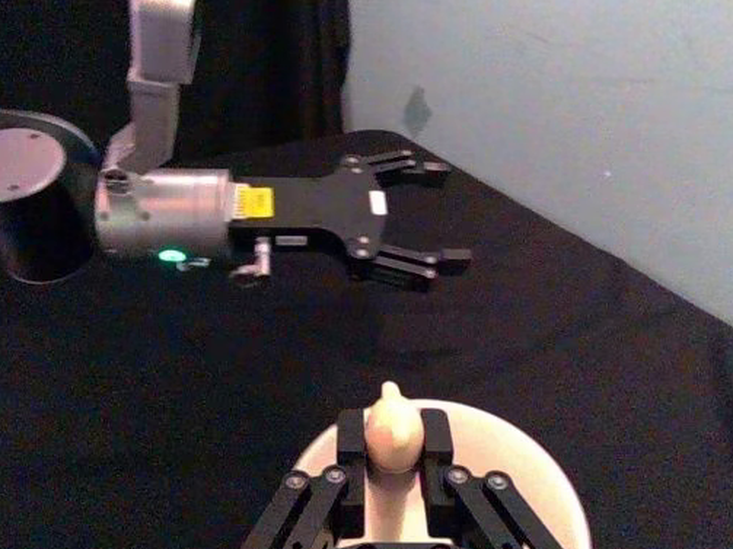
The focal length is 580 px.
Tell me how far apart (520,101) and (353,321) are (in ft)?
1.049

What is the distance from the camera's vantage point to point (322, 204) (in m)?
0.357

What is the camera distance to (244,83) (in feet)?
3.014

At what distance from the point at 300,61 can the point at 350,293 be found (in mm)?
542

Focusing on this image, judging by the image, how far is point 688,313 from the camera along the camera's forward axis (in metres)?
0.477

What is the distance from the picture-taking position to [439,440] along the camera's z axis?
148mm

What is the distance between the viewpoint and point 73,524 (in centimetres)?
32.3

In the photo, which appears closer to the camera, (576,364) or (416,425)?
(416,425)

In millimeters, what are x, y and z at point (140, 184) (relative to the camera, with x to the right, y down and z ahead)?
(-130, -52, 326)

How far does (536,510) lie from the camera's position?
271 mm

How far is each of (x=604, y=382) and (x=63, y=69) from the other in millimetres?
812

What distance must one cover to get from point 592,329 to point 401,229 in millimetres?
225

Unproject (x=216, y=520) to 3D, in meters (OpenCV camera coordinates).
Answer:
(-0.084, 0.137, 0.326)

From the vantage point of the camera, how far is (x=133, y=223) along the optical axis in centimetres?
32.5

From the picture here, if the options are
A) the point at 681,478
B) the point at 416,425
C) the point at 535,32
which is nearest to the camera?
the point at 416,425

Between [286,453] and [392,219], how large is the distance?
326mm

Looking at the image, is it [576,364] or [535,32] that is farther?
[535,32]

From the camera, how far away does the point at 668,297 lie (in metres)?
0.495

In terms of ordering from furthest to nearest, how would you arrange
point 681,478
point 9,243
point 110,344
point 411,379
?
point 110,344, point 411,379, point 681,478, point 9,243

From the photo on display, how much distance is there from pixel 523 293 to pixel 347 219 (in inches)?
8.76

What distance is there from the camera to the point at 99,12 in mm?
788

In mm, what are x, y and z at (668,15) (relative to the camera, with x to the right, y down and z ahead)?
(240, -207, 444)

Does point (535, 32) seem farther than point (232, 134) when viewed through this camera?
No
